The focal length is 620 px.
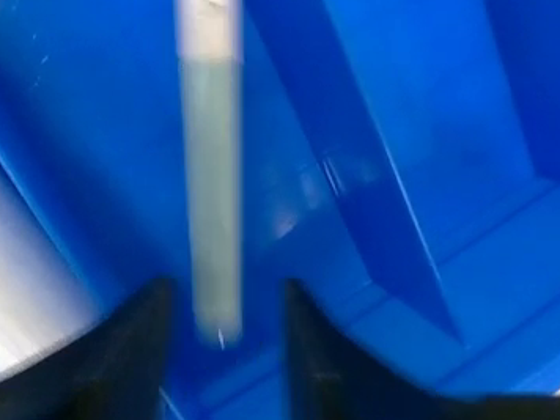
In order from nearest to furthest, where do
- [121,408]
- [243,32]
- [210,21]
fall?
[121,408]
[210,21]
[243,32]

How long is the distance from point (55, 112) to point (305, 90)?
0.077m

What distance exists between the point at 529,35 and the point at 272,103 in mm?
94

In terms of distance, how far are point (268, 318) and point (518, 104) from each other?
0.127m

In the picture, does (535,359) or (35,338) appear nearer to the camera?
(35,338)

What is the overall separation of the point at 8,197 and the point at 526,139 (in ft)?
0.635

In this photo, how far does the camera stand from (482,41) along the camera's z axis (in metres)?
0.233

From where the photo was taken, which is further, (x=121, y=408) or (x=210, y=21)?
(x=210, y=21)

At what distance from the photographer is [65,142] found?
0.617 feet

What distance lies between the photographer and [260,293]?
0.223m

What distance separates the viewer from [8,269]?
0.498ft

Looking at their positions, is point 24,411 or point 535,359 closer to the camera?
point 24,411

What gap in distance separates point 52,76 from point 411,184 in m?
0.134

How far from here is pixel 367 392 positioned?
0.264 feet

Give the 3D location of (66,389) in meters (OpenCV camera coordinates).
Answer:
(-0.028, 0.024, 0.080)

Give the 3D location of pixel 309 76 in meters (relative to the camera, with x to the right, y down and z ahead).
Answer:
(0.008, -0.040, 0.184)

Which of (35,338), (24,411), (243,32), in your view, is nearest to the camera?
(24,411)

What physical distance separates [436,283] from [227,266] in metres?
0.066

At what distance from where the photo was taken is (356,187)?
7.85 inches

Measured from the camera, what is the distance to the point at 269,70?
0.204 meters

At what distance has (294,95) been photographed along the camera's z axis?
204mm

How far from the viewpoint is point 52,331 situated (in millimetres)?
159

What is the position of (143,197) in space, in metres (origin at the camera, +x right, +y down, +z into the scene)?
(-0.045, -0.004, 0.202)
